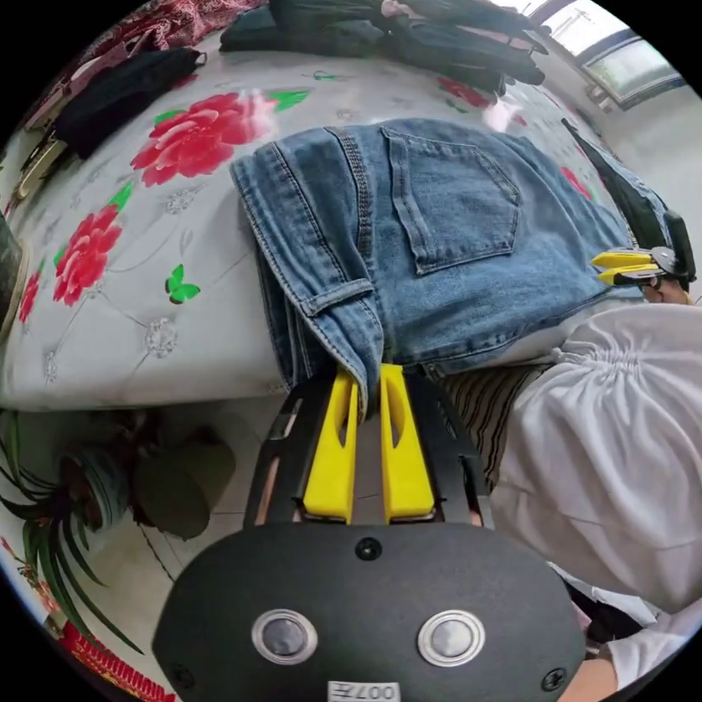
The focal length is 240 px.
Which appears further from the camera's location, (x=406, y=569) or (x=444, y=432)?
(x=444, y=432)

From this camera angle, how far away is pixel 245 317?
151 millimetres

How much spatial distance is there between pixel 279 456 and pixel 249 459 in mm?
797

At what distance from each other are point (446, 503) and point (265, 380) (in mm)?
139

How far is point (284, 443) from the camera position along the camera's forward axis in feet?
0.254

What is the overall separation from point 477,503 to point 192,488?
629 millimetres

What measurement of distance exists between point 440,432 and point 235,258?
0.555 feet

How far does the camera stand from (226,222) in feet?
0.517

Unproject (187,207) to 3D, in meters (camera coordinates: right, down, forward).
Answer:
(-0.143, -0.124, 0.155)

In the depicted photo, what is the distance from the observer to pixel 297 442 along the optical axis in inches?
3.06

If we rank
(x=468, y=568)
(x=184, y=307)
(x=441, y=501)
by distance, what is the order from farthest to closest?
(x=184, y=307)
(x=441, y=501)
(x=468, y=568)

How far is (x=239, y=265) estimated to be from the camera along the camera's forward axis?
0.505ft

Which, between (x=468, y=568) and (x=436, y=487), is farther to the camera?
(x=436, y=487)

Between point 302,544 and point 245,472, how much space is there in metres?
0.845

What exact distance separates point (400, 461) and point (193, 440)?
0.768 meters

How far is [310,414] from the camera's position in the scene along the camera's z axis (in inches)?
3.50

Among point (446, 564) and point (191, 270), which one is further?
point (191, 270)

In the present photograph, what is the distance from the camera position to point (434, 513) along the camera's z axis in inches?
2.22

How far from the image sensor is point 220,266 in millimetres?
152

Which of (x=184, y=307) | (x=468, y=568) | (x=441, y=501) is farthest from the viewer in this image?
(x=184, y=307)

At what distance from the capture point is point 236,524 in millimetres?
706

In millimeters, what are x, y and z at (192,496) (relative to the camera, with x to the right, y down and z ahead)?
(-392, 336, 429)

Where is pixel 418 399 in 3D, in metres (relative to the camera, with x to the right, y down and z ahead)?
(0.028, 0.020, 0.095)
